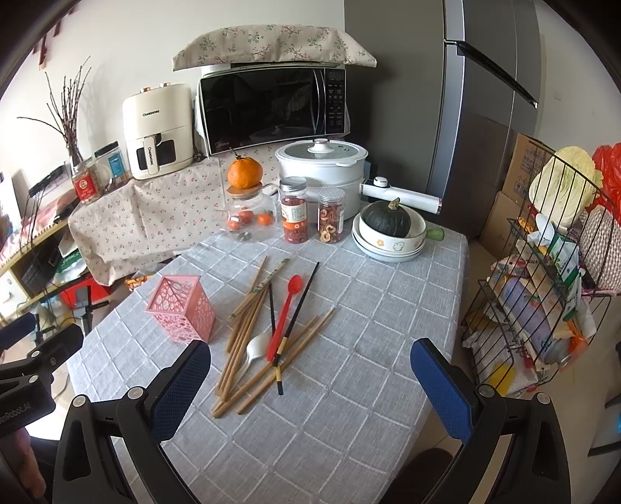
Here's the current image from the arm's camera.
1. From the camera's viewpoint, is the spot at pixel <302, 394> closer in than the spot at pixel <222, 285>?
Yep
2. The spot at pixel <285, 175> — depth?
Somewhere near 53.8 cm.
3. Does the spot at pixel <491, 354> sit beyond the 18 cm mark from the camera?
Yep
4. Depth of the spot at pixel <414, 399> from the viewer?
That's 29.0 cm.
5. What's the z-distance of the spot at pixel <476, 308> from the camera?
Somewhere near 56.7 cm.
